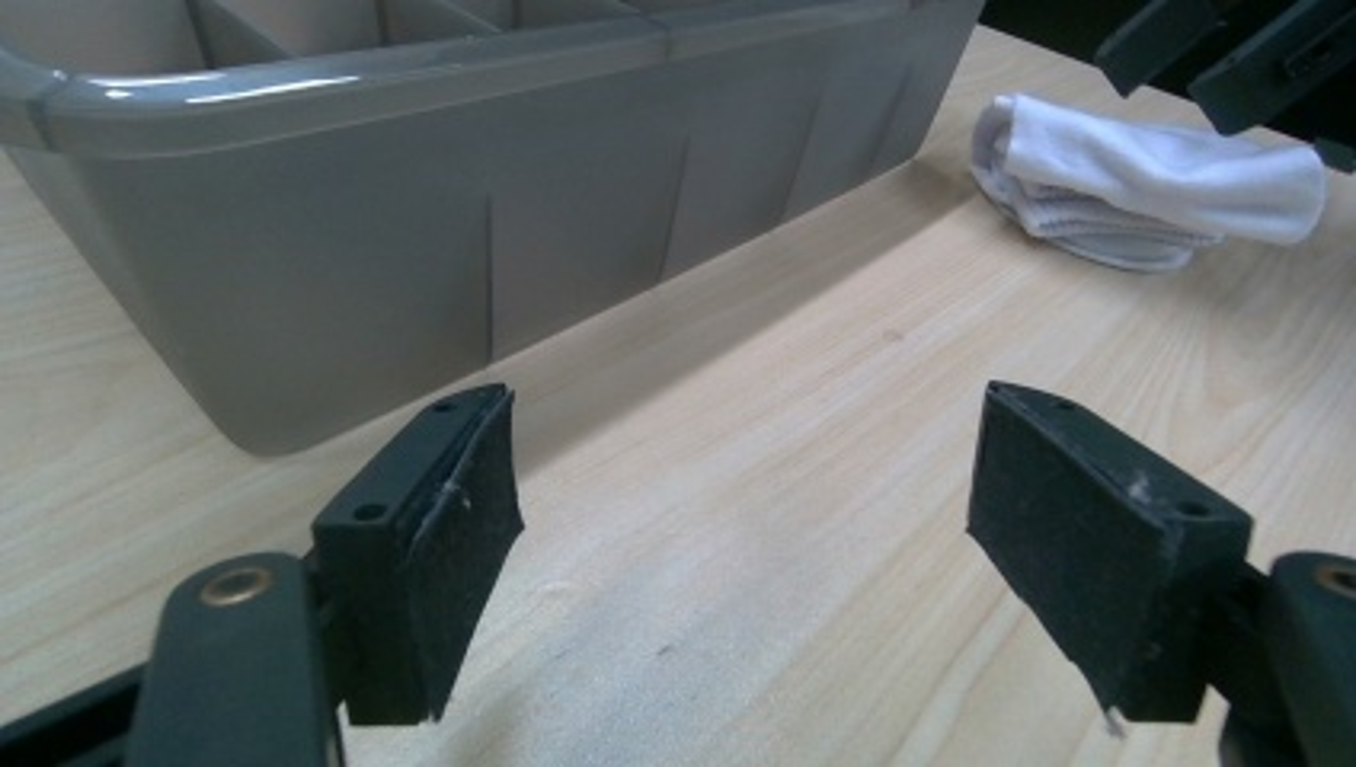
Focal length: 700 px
**Would the white fabric make it through a 110 mm-wide passage? Write 1 for yes and 0 for no.**
1

**Estimate the camera's range to the white fabric. In millimeters, please.**
236 mm or so.

